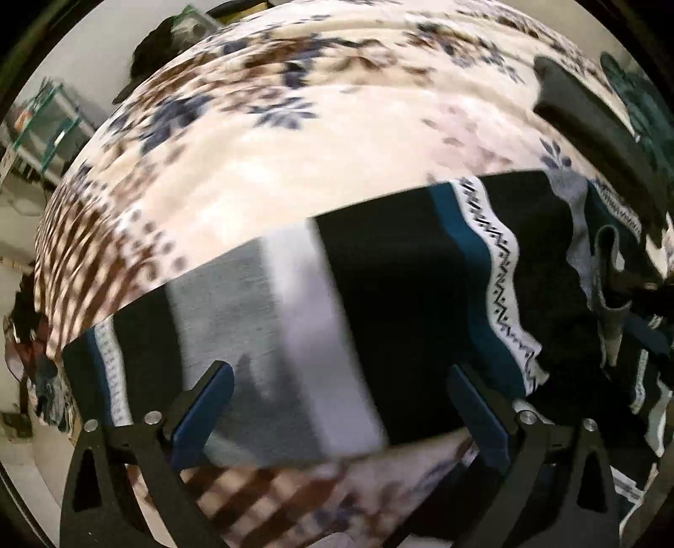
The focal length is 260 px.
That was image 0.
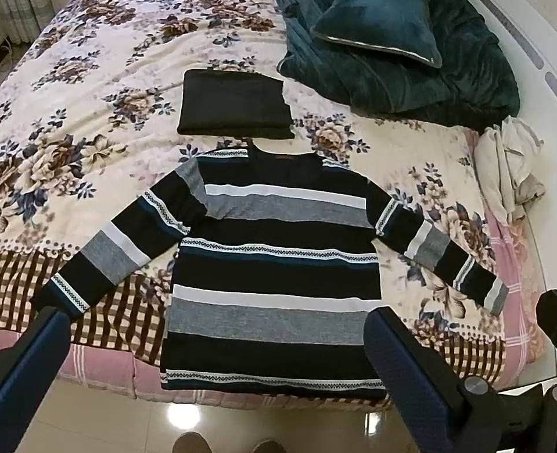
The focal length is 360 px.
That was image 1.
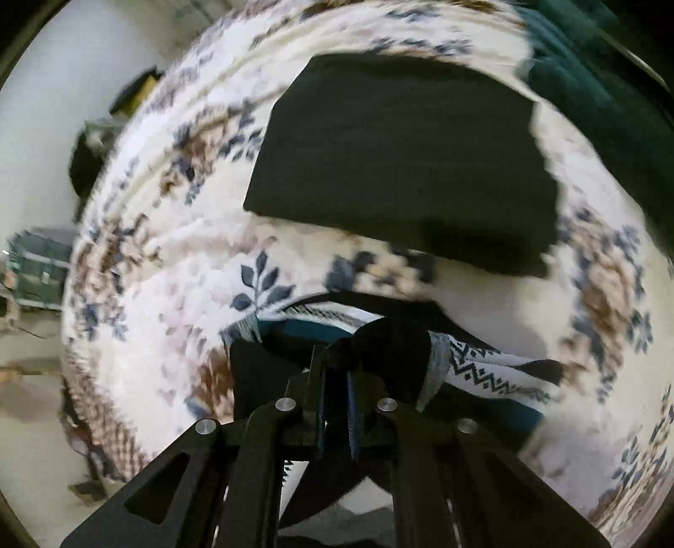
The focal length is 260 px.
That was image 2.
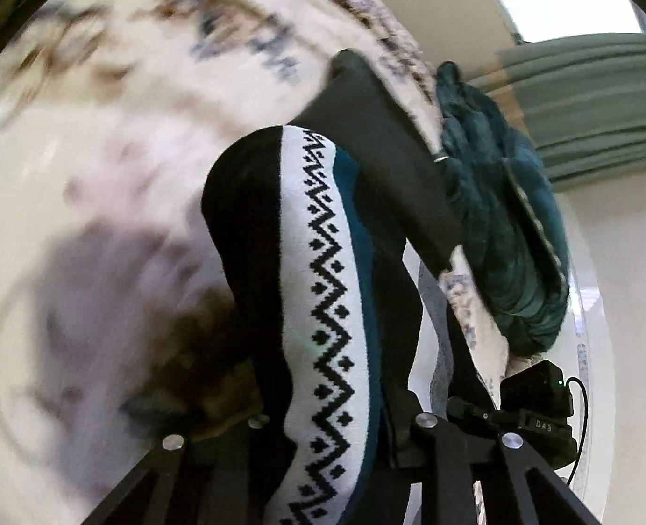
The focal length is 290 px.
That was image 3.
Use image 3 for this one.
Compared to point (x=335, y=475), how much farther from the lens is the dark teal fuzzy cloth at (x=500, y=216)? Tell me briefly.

Close to 50.0 cm.

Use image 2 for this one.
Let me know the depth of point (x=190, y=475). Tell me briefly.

Around 4.3 cm.

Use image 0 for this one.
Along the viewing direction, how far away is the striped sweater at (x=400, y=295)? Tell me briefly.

Somewhere near 12.7 cm.

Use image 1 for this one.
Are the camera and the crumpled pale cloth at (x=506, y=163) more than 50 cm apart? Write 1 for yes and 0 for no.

1

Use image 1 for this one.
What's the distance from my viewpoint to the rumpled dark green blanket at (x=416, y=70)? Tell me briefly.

Roughly 94.5 cm.

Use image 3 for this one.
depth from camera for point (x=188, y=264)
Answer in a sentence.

It's about 15.2 cm away.

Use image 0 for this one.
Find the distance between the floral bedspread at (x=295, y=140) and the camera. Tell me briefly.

Close to 17.5 cm.

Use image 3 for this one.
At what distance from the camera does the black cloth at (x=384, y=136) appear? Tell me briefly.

Approximately 32.2 cm.

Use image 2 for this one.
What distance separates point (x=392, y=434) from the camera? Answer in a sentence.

The depth is 6.4 cm.

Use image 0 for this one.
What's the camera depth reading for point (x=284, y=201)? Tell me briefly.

Close to 16.2 cm.

